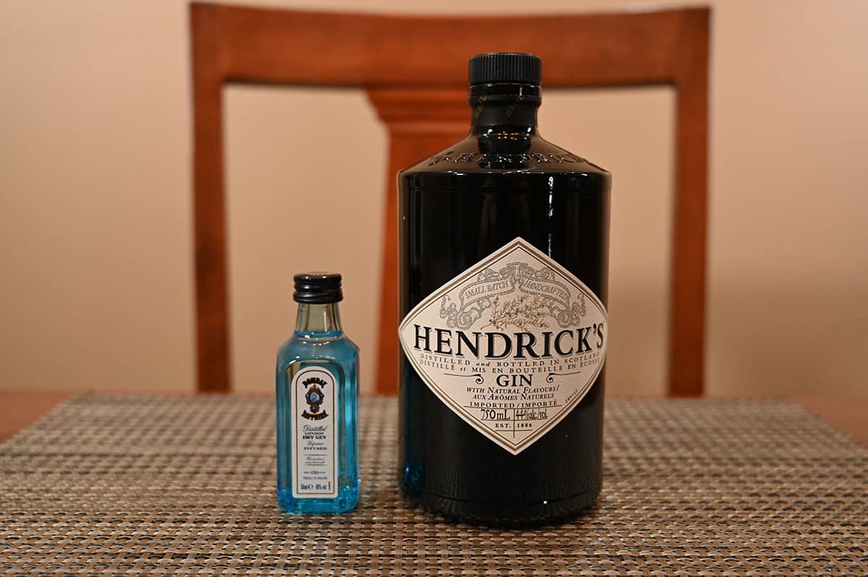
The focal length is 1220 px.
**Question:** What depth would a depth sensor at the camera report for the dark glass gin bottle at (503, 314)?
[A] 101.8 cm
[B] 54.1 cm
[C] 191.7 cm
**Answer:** B

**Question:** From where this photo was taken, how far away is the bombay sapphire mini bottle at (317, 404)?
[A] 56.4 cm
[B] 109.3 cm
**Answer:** A

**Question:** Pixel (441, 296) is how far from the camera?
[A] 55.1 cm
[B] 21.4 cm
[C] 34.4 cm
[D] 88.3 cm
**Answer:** A

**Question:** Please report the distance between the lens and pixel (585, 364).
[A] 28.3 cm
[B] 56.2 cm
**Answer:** B

